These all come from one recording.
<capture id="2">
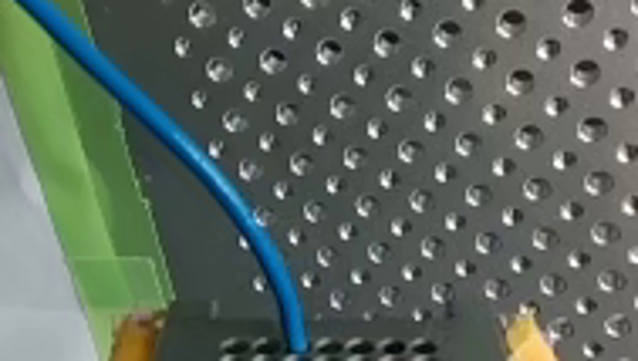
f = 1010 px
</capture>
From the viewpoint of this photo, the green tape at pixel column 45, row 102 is 0.38 meters away.
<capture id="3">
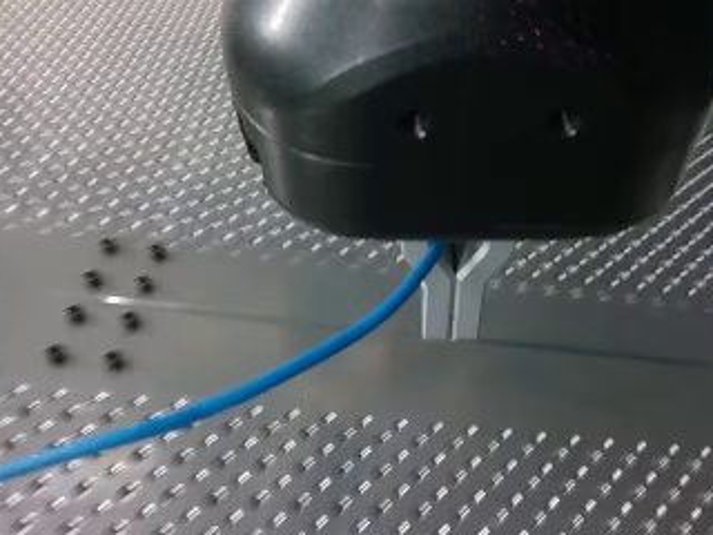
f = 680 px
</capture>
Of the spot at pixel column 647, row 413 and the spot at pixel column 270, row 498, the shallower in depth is the spot at pixel column 270, row 498.
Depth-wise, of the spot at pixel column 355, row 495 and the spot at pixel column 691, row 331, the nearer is the spot at pixel column 355, row 495.
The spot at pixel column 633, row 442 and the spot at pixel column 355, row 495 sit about 0.17 meters from each other.
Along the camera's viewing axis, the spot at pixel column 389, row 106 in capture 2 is 0.35 meters out.
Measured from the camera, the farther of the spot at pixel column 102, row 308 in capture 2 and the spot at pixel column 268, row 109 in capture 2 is the spot at pixel column 102, row 308 in capture 2.
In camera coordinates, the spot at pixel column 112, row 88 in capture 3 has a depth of 0.59 meters.
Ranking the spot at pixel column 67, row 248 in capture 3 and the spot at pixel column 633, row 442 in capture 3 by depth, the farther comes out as the spot at pixel column 67, row 248 in capture 3.
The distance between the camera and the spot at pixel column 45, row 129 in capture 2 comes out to 0.38 meters.
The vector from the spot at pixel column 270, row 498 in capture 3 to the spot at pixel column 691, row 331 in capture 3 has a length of 0.31 meters.
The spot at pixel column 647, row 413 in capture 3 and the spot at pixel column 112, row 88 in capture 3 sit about 0.49 meters from each other.
